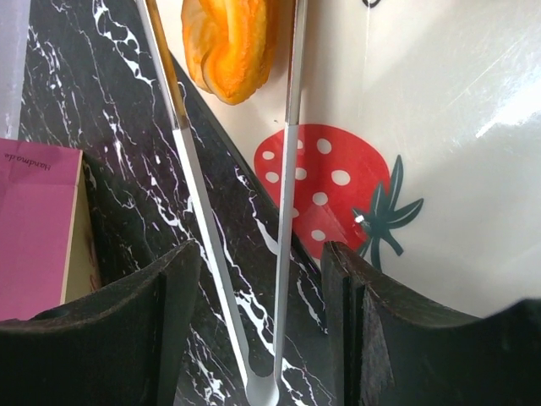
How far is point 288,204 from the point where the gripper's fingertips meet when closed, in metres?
0.036

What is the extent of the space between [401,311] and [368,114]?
3.81 inches

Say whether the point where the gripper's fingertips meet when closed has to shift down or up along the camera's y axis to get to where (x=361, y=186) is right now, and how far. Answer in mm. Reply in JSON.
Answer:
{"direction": "up", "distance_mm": 26}

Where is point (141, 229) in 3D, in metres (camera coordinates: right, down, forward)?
(-0.114, 0.024, 0.328)

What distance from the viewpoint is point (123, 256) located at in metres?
0.369

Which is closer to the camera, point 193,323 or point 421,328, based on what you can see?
point 421,328

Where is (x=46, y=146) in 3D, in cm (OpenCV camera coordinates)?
(-21.9, -5.5, 36.1)

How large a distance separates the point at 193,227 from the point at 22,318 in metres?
0.139

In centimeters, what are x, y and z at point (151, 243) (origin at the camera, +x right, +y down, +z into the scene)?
(-10.3, 3.5, 32.1)

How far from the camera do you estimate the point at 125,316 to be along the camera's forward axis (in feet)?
0.258

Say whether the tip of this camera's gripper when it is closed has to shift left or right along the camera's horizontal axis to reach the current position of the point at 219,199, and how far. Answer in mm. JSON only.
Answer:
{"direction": "left", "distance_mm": 29}

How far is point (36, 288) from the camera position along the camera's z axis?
11.05 inches

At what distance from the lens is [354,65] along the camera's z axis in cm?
15.1

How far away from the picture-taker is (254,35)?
0.150 m

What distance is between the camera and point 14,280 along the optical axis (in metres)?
0.280

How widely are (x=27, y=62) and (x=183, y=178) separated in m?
0.321

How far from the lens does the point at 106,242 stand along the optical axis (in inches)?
15.47

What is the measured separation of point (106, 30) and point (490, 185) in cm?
29.7

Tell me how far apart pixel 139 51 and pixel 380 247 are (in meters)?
0.220

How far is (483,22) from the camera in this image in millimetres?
116

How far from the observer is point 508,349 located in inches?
1.38

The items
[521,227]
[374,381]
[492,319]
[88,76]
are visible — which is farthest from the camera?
[88,76]

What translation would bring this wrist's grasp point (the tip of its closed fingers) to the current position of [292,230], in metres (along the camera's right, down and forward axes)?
(0.015, -0.005, 0.033)

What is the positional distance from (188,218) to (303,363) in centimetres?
12.9

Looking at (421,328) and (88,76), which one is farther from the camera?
(88,76)

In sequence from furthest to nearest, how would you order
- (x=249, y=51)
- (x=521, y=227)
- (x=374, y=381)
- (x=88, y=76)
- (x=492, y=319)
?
(x=88, y=76) > (x=249, y=51) > (x=521, y=227) > (x=374, y=381) > (x=492, y=319)

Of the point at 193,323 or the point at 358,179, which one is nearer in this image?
the point at 358,179
